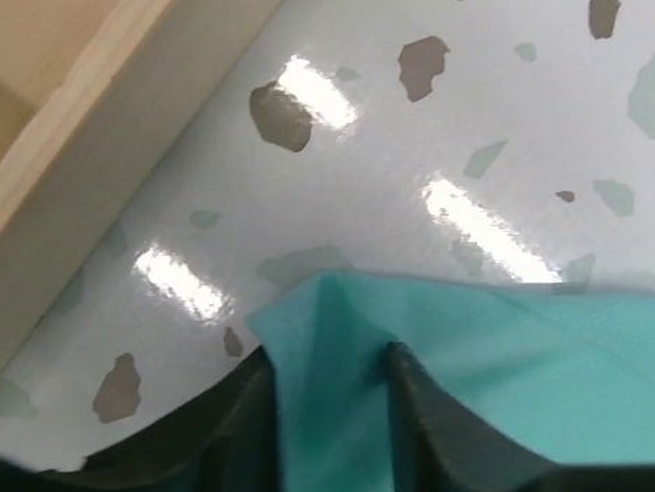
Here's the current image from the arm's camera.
Question: Please tell me the depth of point (281, 92) as seen from the camera. No need to be exact. Write numbers in words.
Answer: Six inches.

Question: Point (281, 92) from point (7, 61), distance? No need to be exact. Write numbers in words.
Answer: Three inches.

Question: Compute the depth of point (10, 436) in camera coordinates. No need to be exact. Write numbers in words.
Answer: Six inches.

Question: Camera-to-point (7, 61) range? No need to be exact. Write numbers in words.
Answer: Six inches.

Question: Find the depth of point (451, 154). No need to be exact. Write numbers in words.
Answer: Six inches.

Question: Need depth of point (0, 79) from the camera. No need to be exact. Write numbers in words.
Answer: Six inches.

